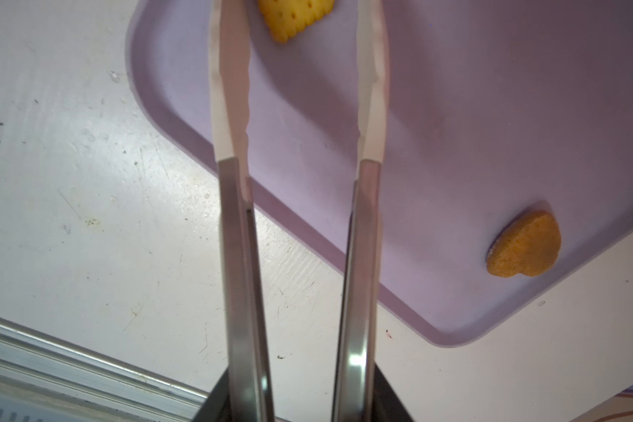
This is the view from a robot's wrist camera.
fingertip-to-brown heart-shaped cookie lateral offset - right: 16 centimeters
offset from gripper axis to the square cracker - left: 1 centimeter, up: 12 centimeters
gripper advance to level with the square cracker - 8 centimeters
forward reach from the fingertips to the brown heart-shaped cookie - 9 centimeters
